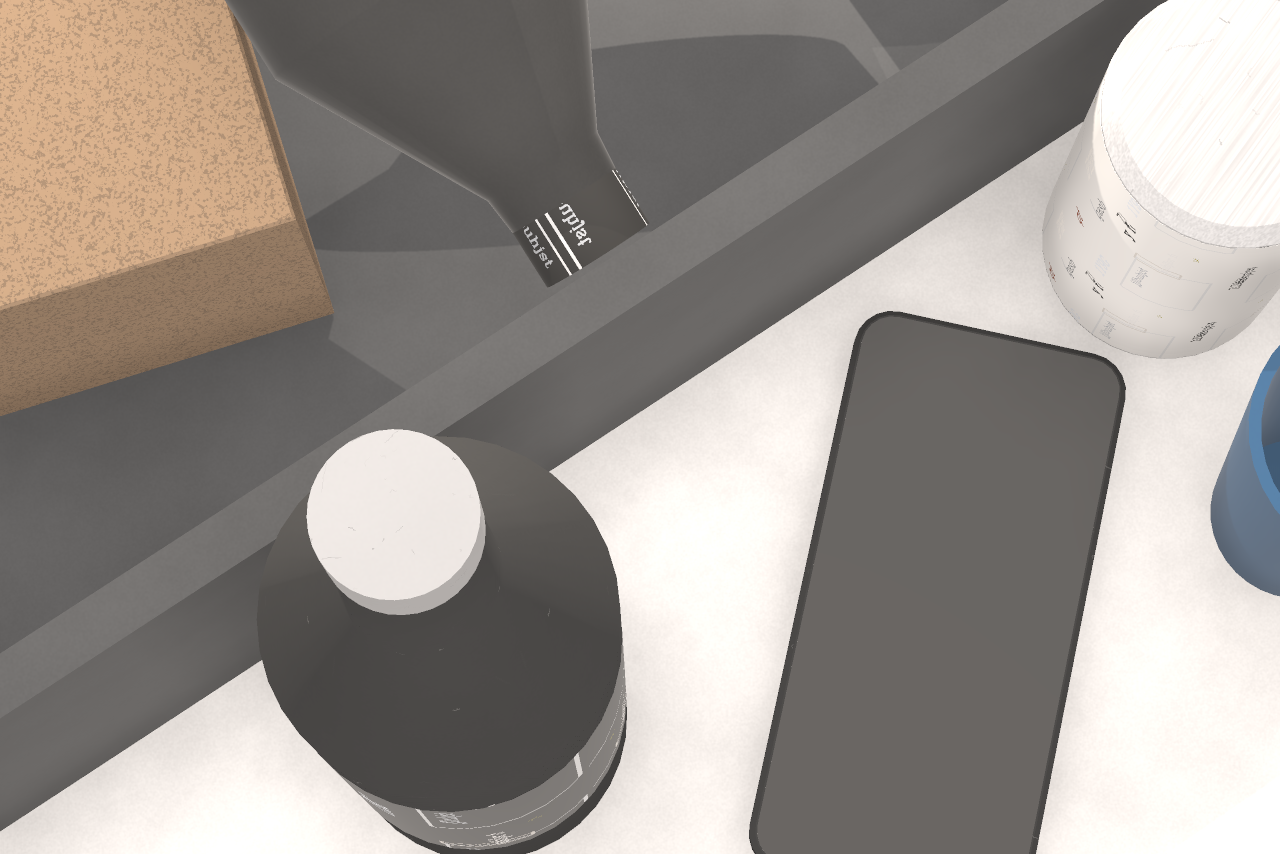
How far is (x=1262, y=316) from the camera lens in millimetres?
848

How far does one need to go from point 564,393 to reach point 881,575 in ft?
0.374

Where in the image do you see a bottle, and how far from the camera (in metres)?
(449, 640), 0.581 metres

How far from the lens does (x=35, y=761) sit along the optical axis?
0.770 metres

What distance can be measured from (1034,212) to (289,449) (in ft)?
0.707

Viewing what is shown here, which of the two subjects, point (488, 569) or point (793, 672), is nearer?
point (488, 569)

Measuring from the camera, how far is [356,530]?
531mm

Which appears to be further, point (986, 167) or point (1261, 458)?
point (986, 167)

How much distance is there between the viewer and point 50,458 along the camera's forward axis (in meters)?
0.838

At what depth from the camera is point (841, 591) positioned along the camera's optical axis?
824 millimetres

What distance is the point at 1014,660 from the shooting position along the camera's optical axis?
820 mm

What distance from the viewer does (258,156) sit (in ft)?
2.482

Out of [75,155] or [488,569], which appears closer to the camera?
[488,569]

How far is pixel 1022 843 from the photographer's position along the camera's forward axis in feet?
2.658

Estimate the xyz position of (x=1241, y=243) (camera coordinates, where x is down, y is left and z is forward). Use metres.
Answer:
(-0.043, -0.142, 0.730)

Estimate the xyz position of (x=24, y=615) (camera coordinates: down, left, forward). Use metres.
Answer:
(0.051, 0.166, 0.829)

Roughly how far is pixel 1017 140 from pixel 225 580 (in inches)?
9.92

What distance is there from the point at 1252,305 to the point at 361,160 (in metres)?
0.246
